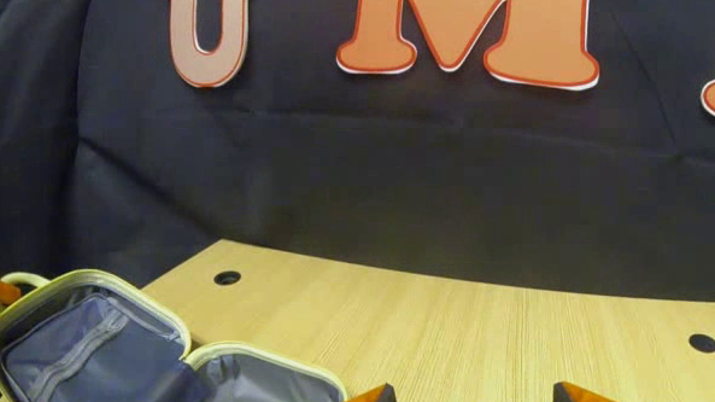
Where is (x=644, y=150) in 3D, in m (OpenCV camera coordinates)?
(0.366, -0.084, 0.401)

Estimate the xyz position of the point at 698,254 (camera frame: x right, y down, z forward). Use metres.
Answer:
(0.519, 0.088, 0.422)

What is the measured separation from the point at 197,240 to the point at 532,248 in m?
0.711

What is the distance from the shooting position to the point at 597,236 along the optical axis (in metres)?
0.488

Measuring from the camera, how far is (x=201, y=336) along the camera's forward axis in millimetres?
530

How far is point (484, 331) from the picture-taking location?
1.658ft

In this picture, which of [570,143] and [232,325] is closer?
[570,143]

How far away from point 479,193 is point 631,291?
327mm

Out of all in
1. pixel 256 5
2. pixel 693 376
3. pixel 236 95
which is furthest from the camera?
pixel 236 95

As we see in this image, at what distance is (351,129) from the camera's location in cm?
57.1

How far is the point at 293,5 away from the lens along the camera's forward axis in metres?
0.516

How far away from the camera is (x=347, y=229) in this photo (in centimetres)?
66.9

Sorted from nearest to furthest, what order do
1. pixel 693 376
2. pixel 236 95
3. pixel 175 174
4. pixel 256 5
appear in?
pixel 693 376, pixel 256 5, pixel 236 95, pixel 175 174

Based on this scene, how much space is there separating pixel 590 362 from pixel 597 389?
5.5 centimetres

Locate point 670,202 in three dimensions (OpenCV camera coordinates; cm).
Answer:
(43.2, -0.6, 41.2)

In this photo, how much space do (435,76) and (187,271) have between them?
1.992ft

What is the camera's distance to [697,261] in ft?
1.401

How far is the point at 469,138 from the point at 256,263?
0.480 metres

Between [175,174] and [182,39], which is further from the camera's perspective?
[175,174]

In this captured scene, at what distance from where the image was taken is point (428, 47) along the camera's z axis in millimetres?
466

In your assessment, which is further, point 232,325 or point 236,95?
point 236,95

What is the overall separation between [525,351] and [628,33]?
1.636 ft

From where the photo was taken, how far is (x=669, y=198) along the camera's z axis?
1.347ft
